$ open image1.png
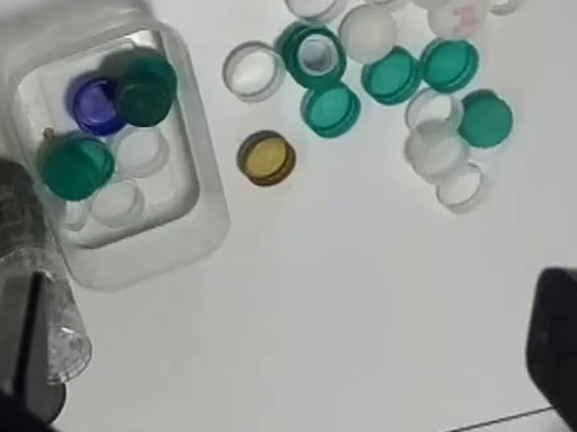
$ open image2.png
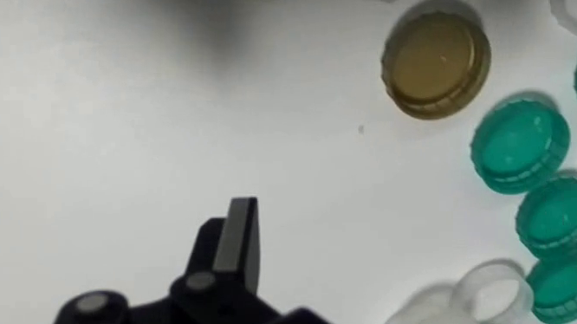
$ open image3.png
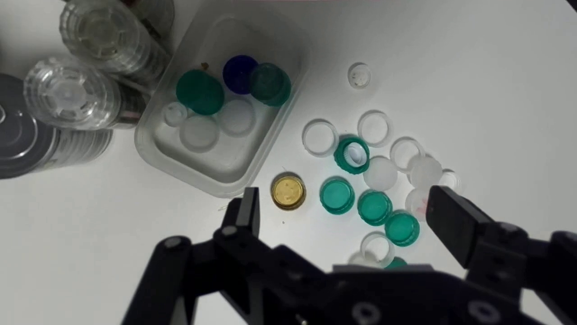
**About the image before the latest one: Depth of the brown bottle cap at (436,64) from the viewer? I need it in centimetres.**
22.1 cm

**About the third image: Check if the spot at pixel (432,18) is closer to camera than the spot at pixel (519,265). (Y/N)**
N

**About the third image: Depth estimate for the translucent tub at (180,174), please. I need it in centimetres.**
33.3 cm

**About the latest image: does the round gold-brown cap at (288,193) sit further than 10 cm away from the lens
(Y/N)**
Y

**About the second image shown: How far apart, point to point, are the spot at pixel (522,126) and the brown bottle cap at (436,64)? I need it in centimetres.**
5.1 cm

